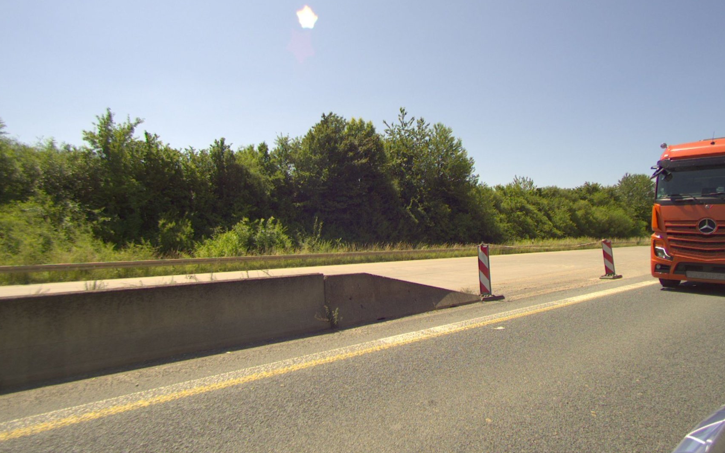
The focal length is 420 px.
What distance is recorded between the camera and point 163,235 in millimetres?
25284

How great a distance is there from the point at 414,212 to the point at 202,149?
20.7m

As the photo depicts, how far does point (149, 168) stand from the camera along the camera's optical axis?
2765 centimetres

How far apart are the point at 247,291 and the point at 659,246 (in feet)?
35.4

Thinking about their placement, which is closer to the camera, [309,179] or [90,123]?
[90,123]

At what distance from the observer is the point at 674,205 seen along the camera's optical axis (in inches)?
422

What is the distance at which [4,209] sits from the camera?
21758mm

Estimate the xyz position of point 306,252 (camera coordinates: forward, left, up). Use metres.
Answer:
(27.41, 3.63, -1.61)

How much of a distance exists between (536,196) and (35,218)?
57571mm

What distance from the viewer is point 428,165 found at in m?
44.9

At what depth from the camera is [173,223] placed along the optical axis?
25.4m

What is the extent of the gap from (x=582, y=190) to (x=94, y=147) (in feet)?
234

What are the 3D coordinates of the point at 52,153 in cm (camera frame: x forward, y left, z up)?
(2652, 1950, 444)

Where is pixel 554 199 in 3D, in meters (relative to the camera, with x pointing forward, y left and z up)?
(63.67, -28.74, 3.90)

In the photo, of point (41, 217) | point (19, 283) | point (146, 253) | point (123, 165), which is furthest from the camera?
point (123, 165)

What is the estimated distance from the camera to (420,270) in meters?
20.5

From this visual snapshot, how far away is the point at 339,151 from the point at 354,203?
16.1ft

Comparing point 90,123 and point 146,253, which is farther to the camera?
point 90,123

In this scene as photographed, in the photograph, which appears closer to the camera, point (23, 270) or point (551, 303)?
point (551, 303)

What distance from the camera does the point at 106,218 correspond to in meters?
24.5

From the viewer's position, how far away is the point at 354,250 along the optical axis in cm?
3009

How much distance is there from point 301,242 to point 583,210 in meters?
47.5

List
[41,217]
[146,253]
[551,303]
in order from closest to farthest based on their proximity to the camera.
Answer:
[551,303] → [146,253] → [41,217]
